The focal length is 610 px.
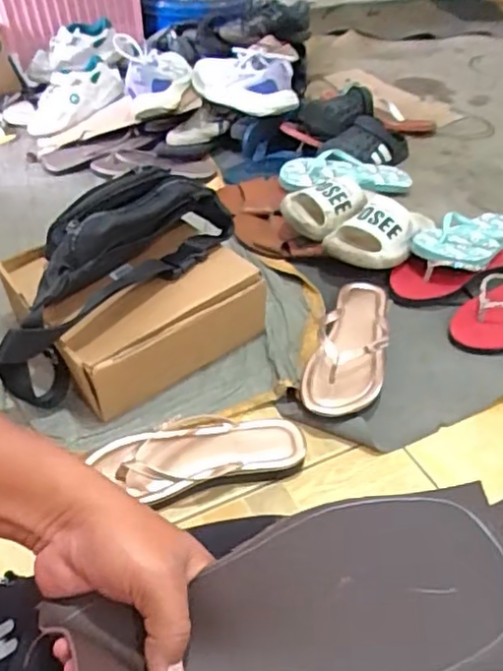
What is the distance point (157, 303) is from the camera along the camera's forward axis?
0.766 metres

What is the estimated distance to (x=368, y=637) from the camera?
330 mm

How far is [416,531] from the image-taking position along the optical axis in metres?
0.350

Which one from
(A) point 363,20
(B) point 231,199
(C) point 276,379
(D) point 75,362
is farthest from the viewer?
(A) point 363,20

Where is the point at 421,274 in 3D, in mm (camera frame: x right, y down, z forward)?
(254, -91, 909)

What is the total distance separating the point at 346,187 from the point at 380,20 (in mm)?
1436

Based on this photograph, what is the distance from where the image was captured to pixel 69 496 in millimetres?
341

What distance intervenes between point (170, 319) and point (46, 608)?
0.431m

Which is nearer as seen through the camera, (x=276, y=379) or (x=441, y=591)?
(x=441, y=591)

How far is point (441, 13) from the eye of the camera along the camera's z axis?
2.089 metres

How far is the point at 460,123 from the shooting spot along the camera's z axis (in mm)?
1401

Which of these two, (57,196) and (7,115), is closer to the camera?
(57,196)

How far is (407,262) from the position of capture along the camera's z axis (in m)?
0.913

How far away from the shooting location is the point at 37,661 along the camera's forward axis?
0.394 metres

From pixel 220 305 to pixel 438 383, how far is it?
30.6 centimetres

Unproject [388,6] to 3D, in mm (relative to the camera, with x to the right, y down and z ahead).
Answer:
(473, -1138, 2064)

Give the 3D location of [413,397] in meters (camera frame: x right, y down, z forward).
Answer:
(0.210, 0.080, 0.795)

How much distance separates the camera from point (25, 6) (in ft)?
4.743

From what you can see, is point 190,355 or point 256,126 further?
point 256,126

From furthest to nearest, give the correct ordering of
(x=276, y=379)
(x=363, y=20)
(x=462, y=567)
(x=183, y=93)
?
(x=363, y=20) > (x=183, y=93) > (x=276, y=379) > (x=462, y=567)

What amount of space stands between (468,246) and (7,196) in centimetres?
84.9

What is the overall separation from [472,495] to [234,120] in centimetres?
102.2

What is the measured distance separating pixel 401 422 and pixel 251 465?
0.667ft
